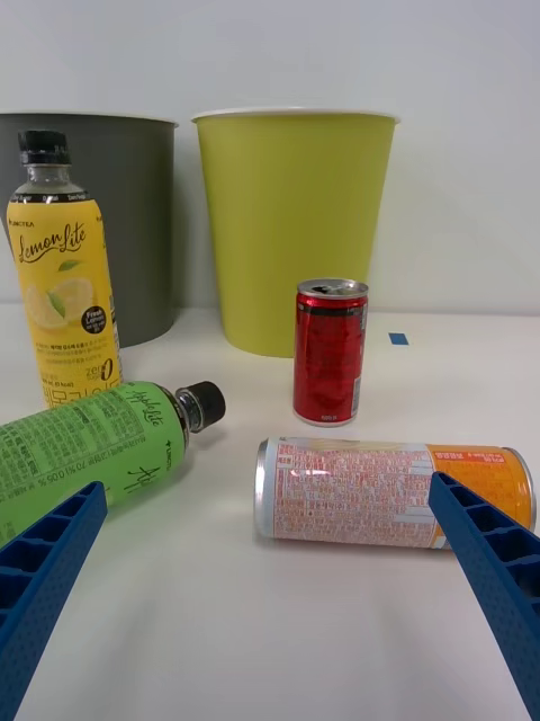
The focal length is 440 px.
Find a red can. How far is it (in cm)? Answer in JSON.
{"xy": [331, 323], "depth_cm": 30.5}
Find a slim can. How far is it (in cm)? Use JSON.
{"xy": [303, 489], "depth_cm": 21.2}
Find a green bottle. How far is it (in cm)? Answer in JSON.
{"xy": [128, 439], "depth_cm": 23.8}
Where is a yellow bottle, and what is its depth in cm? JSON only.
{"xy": [56, 239], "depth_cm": 29.2}
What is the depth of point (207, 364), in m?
0.45
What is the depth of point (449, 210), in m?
0.56
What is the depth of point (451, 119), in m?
0.51
